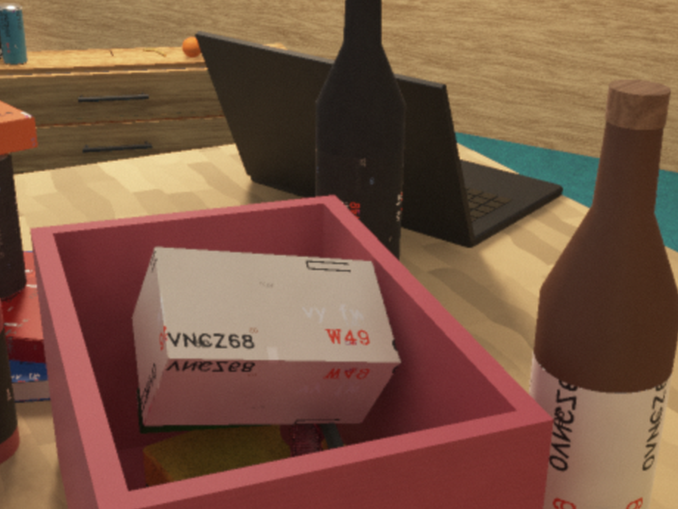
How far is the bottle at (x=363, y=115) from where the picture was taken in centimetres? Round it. 84 centimeters
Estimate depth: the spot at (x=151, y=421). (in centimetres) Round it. 57 centimeters
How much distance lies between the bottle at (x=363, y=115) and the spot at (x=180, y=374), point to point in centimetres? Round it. 36 centimeters
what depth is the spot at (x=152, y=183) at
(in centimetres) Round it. 122 centimeters
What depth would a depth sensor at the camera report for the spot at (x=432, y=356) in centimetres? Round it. 56 centimeters
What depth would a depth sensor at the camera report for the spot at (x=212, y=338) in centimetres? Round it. 55 centimeters
